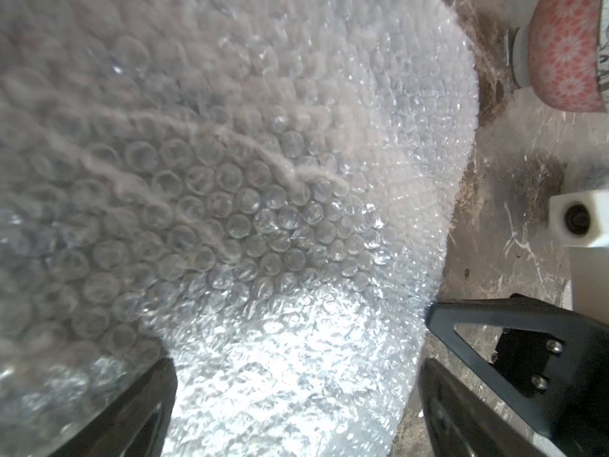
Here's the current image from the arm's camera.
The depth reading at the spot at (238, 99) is 104mm.
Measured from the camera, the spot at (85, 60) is 77mm away.
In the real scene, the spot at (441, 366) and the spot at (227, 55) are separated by 133mm, point to point.
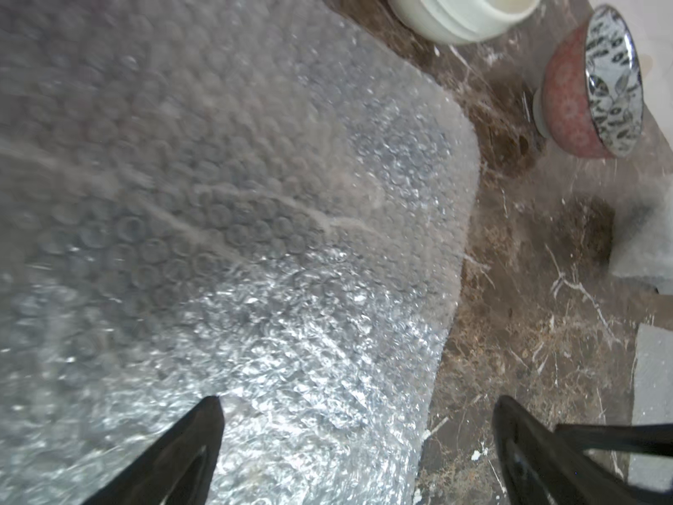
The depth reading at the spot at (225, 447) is 143mm.
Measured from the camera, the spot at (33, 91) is 116mm away.
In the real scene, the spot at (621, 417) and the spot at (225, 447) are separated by 494mm, point to point.
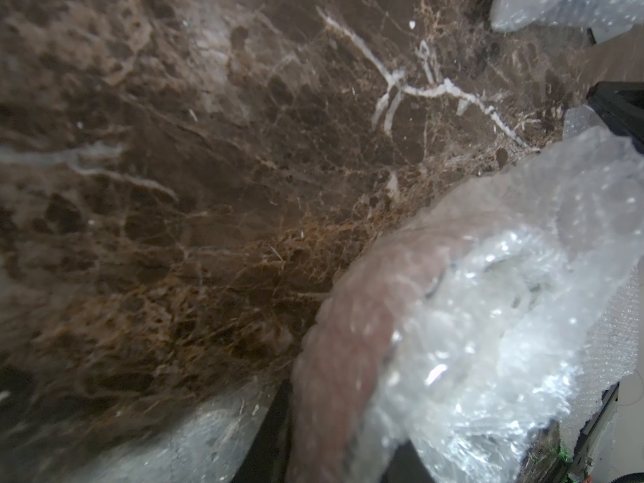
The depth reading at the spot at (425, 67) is 145mm.
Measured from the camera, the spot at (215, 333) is 101mm away.
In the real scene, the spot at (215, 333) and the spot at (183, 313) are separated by 13mm, point to point.
